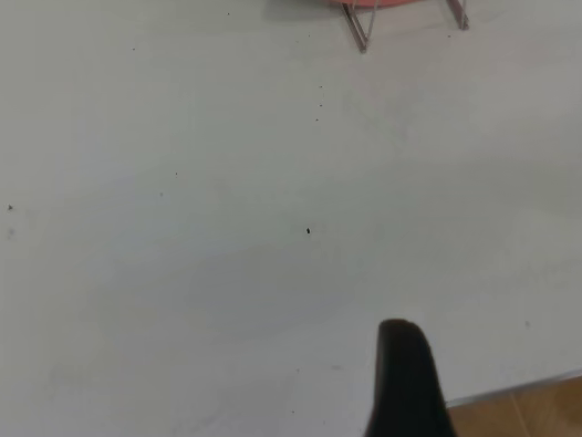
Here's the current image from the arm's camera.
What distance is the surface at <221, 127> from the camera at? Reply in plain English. The surface at <221, 127> appears at a camera distance of 51.2 centimetres.
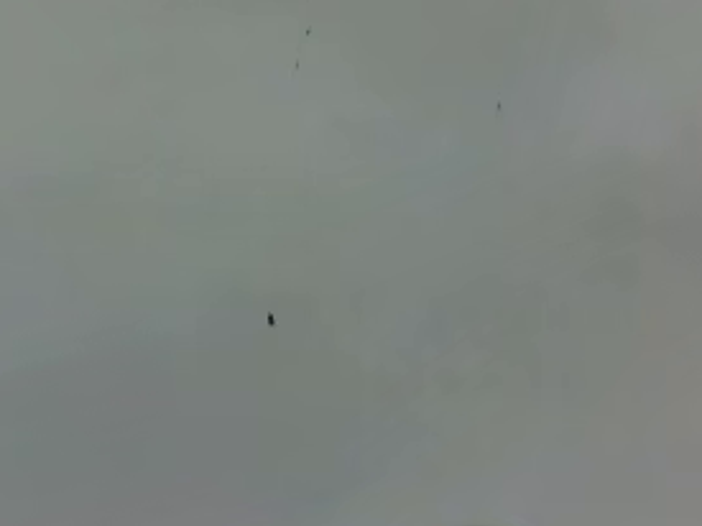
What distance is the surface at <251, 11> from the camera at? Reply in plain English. The surface at <251, 11> appears at a camera distance of 52.4 centimetres.
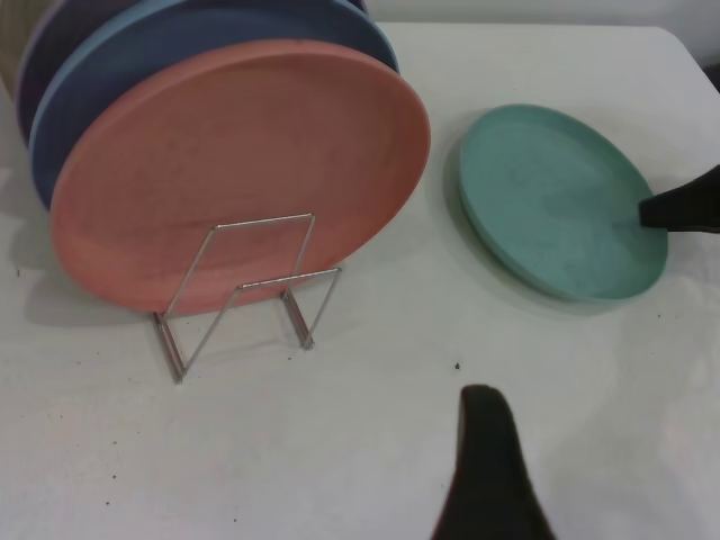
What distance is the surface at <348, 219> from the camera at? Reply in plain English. The surface at <348, 219> appears at a camera distance of 43.2 centimetres.
